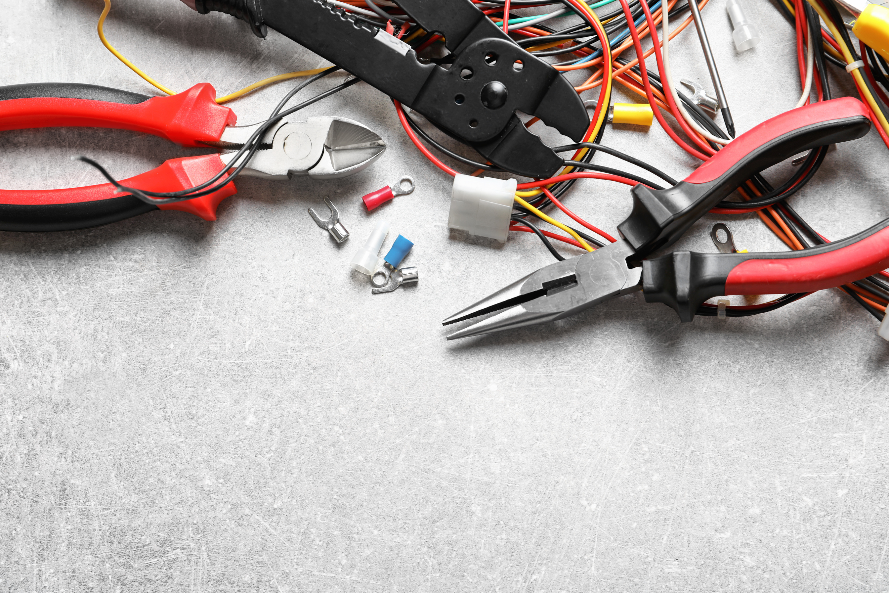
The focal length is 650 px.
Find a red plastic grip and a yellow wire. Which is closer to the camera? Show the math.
Red plastic grip: pixel (774, 132), depth ≈ 19.8 cm
Yellow wire: pixel (553, 222), depth ≈ 21.9 cm
Depths: 19.8 < 21.9
Closer: red plastic grip
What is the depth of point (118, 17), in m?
0.24
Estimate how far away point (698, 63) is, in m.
0.24
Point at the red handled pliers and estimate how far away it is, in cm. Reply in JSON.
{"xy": [677, 218], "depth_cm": 19.8}
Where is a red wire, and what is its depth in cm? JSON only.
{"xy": [578, 217], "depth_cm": 22.5}
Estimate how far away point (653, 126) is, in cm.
23.4
